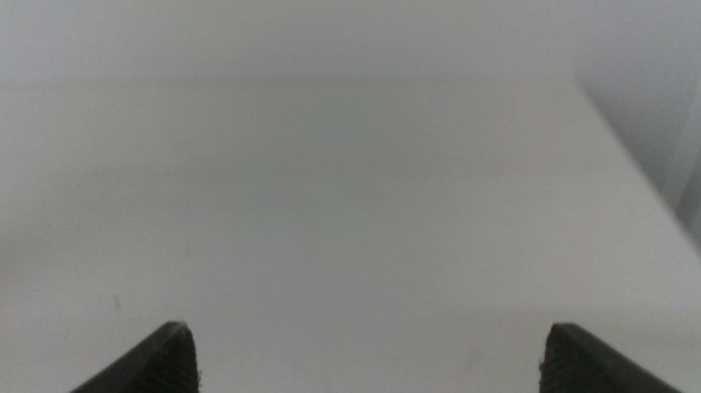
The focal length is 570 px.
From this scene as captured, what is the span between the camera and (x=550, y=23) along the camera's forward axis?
1.968 ft

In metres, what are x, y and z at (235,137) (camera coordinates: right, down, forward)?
(-0.105, -0.054, 0.520)

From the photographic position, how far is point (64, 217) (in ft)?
1.378

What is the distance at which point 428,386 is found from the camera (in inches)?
11.53

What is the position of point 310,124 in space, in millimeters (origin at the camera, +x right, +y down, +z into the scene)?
(-38, -67, 540)

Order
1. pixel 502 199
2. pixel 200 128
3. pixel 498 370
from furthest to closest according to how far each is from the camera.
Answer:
pixel 200 128, pixel 502 199, pixel 498 370

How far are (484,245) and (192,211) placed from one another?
0.212 metres

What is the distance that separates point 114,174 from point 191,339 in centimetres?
39.4

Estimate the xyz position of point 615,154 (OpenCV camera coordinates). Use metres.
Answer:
(0.219, -0.035, 0.487)

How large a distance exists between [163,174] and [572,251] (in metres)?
0.316

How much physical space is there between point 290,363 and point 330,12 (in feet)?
1.315

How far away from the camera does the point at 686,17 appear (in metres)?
0.598

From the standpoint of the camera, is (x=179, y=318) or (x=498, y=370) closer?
(x=498, y=370)

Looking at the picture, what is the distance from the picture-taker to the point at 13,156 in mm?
496

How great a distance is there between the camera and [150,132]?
0.532 meters

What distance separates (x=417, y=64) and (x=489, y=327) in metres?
0.367

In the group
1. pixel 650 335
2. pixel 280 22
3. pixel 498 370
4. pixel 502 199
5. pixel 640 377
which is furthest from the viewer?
pixel 280 22

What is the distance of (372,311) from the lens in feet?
1.107

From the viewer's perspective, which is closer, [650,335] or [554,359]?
[554,359]

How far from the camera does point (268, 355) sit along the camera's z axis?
310 millimetres

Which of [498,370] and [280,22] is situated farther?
[280,22]

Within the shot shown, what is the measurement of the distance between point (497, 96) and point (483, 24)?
0.257ft

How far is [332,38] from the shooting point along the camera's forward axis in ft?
1.996
